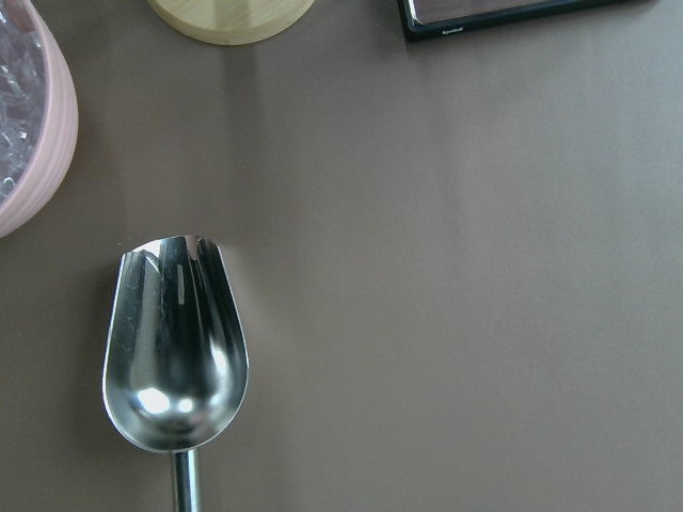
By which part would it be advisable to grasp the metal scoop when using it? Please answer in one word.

Handle

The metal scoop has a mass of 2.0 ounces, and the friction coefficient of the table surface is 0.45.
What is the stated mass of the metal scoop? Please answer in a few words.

2.0 ounces

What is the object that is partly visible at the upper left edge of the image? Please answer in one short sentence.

It is a pink, rounded container holding clear, shiny pieces.

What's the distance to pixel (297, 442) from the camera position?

36.4 centimeters

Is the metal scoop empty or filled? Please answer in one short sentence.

The metal scoop is empty.

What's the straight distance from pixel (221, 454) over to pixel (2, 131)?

27.0 centimeters

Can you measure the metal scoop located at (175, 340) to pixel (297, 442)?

11.6 centimeters

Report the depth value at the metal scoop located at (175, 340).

34.3 centimeters

